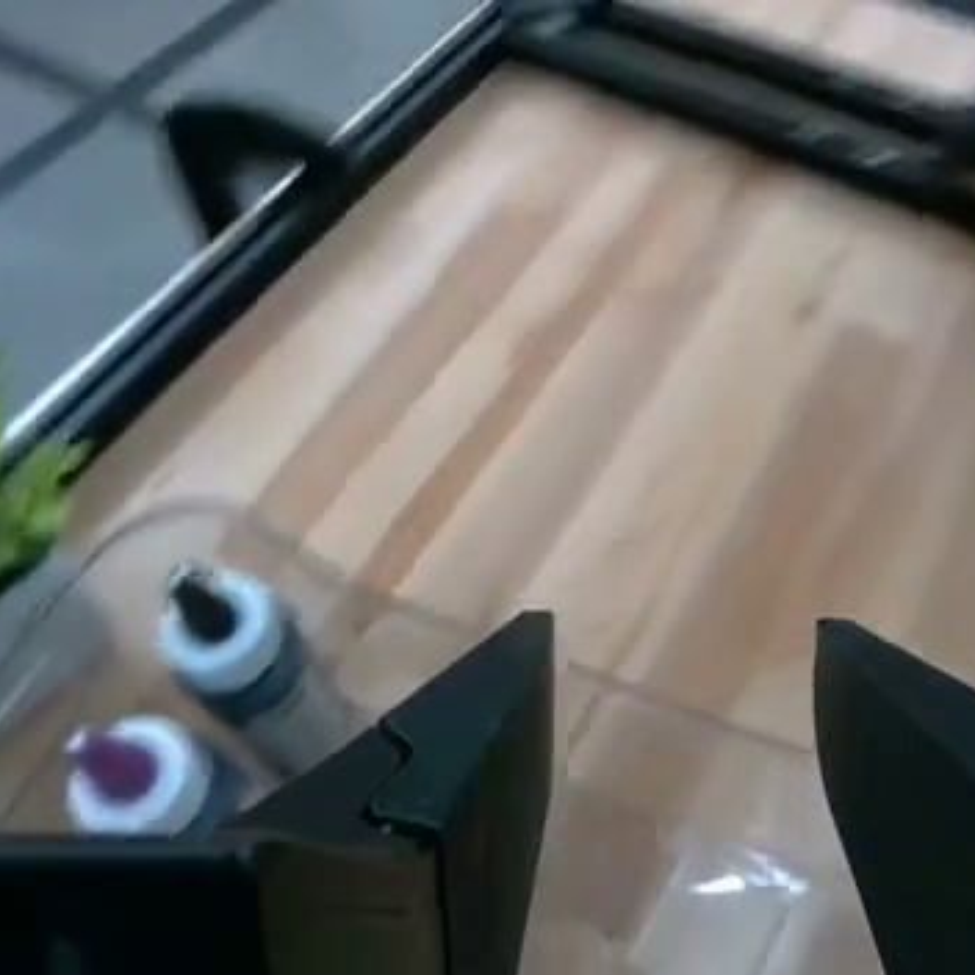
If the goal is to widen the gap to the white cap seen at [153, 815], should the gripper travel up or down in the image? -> up
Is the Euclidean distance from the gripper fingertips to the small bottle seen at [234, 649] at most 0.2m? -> yes
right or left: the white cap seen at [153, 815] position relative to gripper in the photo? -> left
